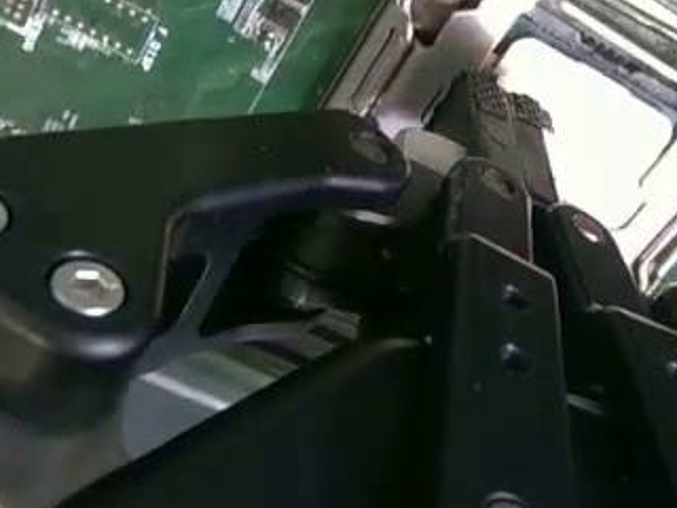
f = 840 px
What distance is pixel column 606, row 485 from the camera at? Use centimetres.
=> 8.1 centimetres
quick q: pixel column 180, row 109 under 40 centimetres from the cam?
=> yes
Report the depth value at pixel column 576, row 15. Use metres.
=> 0.151 metres
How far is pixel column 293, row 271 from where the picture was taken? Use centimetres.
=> 10.8 centimetres
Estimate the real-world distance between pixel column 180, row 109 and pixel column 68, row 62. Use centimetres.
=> 2.3 centimetres
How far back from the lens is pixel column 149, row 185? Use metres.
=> 0.086 metres
